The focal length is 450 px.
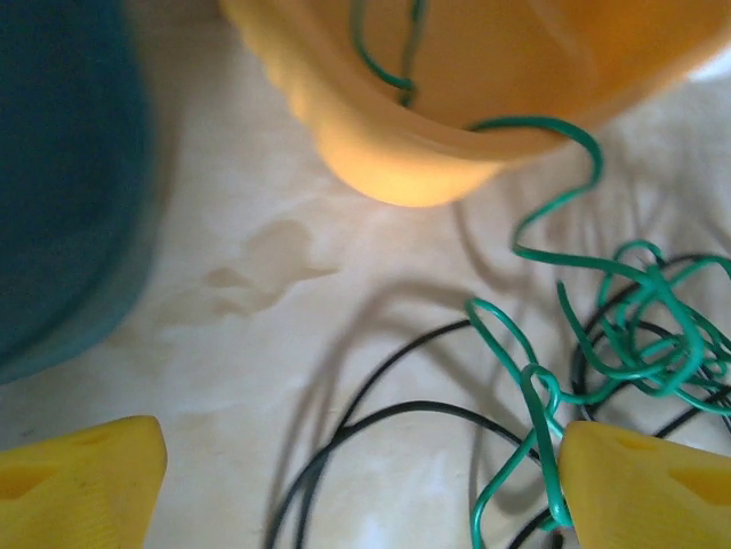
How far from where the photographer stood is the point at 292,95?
0.159 metres

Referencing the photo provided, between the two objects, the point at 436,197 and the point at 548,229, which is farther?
the point at 548,229

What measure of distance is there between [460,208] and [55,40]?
16.1 cm

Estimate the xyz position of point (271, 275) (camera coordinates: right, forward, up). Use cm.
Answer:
(-3.0, 15.7, 0.1)

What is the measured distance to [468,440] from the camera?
0.513ft

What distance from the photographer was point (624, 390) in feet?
0.569

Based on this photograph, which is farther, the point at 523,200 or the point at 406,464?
the point at 523,200

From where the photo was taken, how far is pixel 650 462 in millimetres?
72

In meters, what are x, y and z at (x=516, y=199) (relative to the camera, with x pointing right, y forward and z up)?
(0.066, 0.186, 0.033)

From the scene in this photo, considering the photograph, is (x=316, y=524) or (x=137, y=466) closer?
(x=137, y=466)

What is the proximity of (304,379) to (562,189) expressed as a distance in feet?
0.440

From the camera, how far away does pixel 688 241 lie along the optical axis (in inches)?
7.82

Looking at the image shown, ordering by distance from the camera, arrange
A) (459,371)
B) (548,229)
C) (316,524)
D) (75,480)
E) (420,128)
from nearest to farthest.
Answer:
(75,480), (420,128), (316,524), (459,371), (548,229)

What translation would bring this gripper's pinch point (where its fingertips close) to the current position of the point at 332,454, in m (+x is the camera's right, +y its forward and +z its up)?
(-0.009, 0.052, -0.023)

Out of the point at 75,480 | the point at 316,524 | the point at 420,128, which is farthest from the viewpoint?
the point at 316,524

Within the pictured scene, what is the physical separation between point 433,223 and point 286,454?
0.324 feet

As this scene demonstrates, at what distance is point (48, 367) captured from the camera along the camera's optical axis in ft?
0.445

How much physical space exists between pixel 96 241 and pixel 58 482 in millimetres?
98

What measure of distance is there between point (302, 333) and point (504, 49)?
15.5 cm

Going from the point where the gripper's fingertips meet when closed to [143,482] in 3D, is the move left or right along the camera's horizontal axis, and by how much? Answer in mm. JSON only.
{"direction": "left", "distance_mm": 43}

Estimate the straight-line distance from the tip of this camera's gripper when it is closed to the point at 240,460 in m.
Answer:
0.064

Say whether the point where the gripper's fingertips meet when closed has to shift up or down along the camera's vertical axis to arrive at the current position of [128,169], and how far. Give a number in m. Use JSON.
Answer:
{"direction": "up", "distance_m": 0.056}

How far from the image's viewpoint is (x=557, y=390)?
0.162m

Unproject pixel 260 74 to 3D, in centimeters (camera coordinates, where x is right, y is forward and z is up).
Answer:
(-3.8, 17.6, 8.0)

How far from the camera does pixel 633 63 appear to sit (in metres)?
0.178

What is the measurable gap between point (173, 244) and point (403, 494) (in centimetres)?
11.4

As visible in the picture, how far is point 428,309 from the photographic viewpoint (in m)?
0.166
